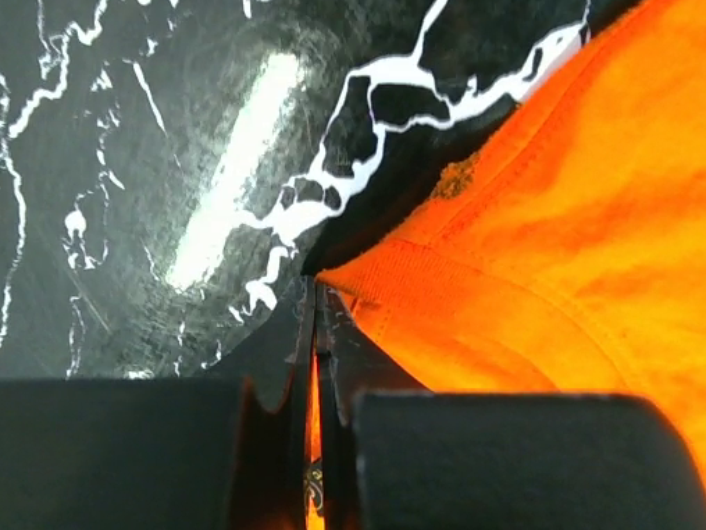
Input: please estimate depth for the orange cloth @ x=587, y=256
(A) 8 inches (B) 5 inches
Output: (B)
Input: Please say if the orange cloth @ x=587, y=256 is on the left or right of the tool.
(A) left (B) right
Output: (B)
